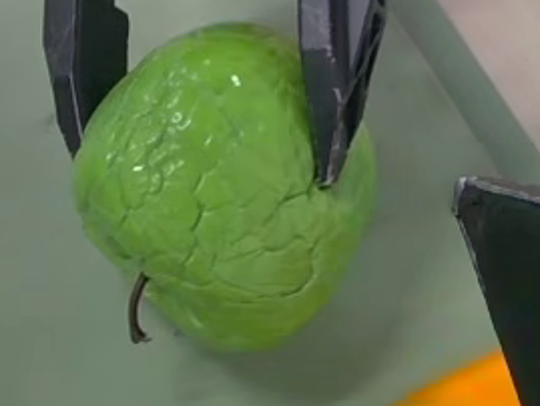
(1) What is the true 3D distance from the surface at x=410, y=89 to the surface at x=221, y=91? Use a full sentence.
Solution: The surface at x=410, y=89 and the surface at x=221, y=91 are 10.5 cm apart.
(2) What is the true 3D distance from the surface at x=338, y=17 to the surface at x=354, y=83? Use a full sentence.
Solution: The surface at x=338, y=17 and the surface at x=354, y=83 are 1.4 cm apart.
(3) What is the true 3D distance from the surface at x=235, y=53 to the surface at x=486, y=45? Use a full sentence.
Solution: The surface at x=235, y=53 and the surface at x=486, y=45 are 12.6 cm apart.
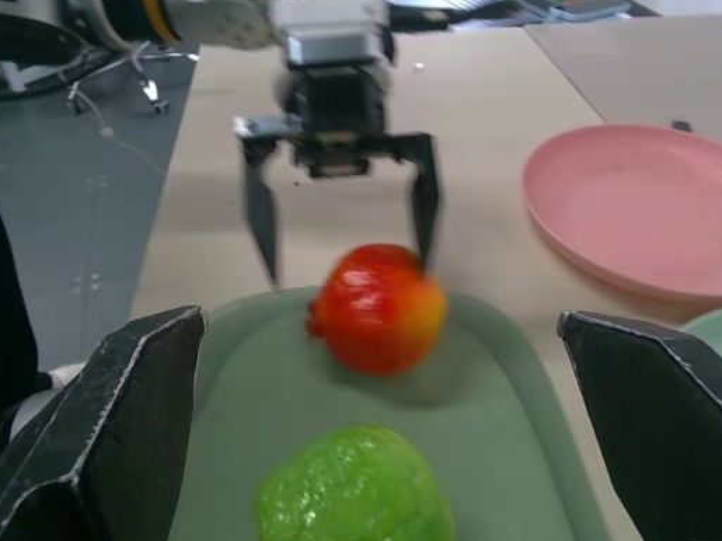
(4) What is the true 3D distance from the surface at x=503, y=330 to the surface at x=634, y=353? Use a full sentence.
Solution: The surface at x=503, y=330 and the surface at x=634, y=353 are 24.5 cm apart.
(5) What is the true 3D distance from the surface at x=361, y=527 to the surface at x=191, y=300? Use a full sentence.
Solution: The surface at x=361, y=527 and the surface at x=191, y=300 are 20.0 cm apart.
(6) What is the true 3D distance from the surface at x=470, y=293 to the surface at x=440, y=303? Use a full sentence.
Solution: The surface at x=470, y=293 and the surface at x=440, y=303 are 6.7 cm apart.
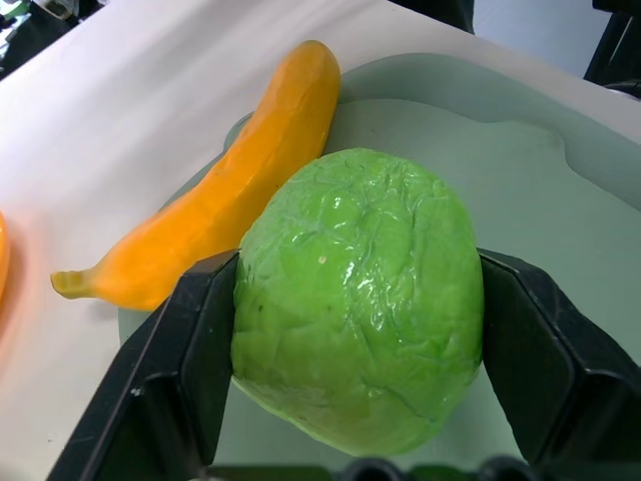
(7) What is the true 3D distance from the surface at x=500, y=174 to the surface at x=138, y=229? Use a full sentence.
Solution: The surface at x=500, y=174 and the surface at x=138, y=229 are 13.9 cm apart.
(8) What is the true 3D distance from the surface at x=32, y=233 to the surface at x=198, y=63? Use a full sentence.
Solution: The surface at x=32, y=233 and the surface at x=198, y=63 are 16.1 cm apart.
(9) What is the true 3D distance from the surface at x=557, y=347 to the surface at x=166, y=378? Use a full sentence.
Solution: The surface at x=557, y=347 and the surface at x=166, y=378 are 6.2 cm apart.
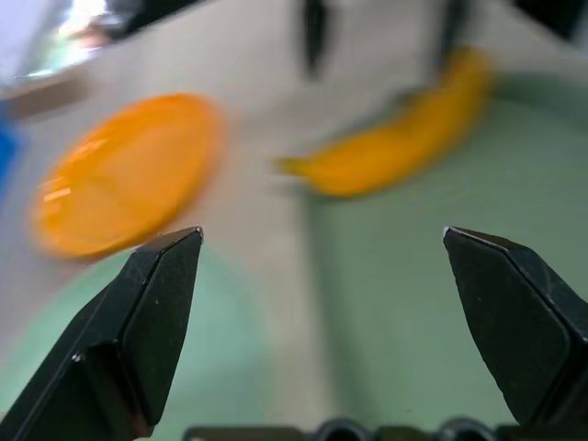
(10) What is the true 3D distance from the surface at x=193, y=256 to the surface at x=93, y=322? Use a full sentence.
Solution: The surface at x=193, y=256 and the surface at x=93, y=322 are 3.5 cm apart.
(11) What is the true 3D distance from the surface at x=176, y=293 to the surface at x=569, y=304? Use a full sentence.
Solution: The surface at x=176, y=293 and the surface at x=569, y=304 are 7.7 cm apart.
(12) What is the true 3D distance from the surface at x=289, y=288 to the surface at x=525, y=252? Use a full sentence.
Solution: The surface at x=289, y=288 and the surface at x=525, y=252 are 15.3 cm apart.
